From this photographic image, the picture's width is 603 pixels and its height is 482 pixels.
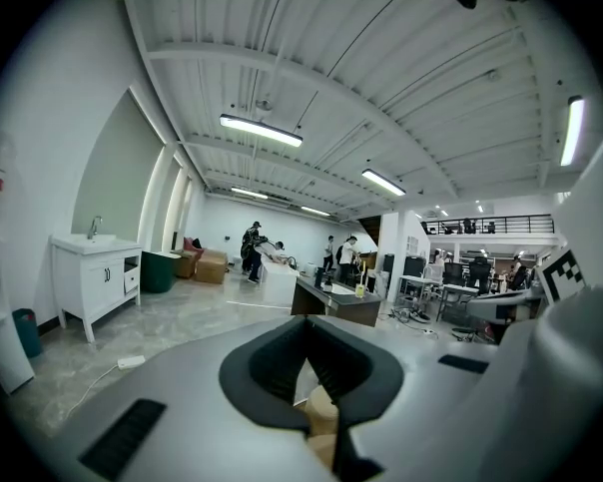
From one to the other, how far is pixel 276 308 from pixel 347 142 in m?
3.002

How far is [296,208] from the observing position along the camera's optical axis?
4.990 m

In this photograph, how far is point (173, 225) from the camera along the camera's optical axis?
117.04 inches

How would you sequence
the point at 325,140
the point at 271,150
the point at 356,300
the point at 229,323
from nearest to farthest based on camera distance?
the point at 356,300
the point at 229,323
the point at 325,140
the point at 271,150

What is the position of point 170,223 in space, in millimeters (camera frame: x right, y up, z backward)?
(-3117, 436, -2932)

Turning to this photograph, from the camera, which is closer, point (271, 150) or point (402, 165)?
point (402, 165)

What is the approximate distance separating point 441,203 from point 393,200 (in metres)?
1.387

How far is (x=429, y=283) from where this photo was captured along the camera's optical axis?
9.669 ft

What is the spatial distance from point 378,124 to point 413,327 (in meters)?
3.083

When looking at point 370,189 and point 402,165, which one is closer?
point 402,165

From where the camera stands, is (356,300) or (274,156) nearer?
(356,300)

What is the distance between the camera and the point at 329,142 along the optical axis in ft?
7.351

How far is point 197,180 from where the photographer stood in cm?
379.8

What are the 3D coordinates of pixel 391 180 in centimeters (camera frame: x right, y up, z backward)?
(200.4, 136.3, -294.3)

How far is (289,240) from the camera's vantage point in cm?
494.7

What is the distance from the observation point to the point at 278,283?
2644 mm

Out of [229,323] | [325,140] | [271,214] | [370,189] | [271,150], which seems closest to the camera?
[229,323]

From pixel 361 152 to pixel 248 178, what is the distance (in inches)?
127.33

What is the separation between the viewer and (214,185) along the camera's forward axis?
440.8cm

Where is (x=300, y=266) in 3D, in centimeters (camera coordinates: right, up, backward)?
(-5.2, -87.6, -503.8)

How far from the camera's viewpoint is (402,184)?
2.968 metres

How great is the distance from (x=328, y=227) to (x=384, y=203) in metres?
2.066

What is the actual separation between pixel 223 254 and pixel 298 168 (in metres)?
2.691
